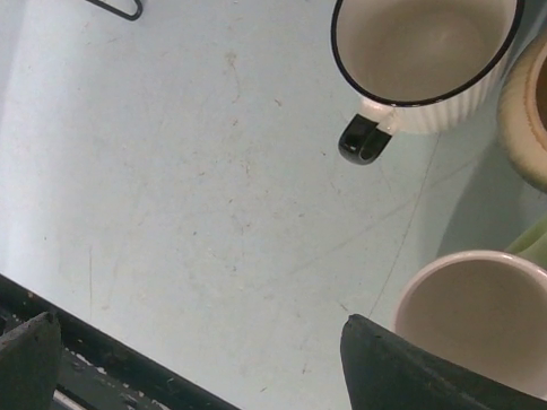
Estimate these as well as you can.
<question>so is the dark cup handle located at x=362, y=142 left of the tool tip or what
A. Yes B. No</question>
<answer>B</answer>
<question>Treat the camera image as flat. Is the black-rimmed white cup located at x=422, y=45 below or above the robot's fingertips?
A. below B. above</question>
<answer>B</answer>
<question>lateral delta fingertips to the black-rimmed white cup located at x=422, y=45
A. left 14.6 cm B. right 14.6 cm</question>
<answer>B</answer>
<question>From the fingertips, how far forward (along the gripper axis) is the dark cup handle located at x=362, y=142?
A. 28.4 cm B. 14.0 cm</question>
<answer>B</answer>
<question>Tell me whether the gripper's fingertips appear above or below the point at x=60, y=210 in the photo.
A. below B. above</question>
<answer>A</answer>
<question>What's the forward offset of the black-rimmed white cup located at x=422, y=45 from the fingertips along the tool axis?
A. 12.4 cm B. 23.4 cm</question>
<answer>B</answer>
